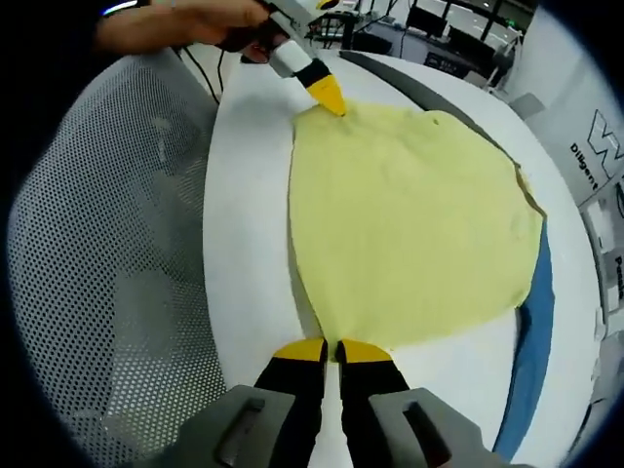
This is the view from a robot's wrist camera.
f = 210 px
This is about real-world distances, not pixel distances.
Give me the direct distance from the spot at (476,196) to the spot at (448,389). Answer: About 21 centimeters, straight-line.
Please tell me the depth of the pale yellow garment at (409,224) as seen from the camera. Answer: 17 centimeters from the camera.
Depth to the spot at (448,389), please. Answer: I'd say 12 centimeters.
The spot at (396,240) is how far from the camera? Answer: 16 centimeters from the camera.
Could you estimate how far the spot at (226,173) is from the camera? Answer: The depth is 18 centimeters.
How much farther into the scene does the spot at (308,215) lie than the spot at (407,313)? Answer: It's 2 centimeters deeper.
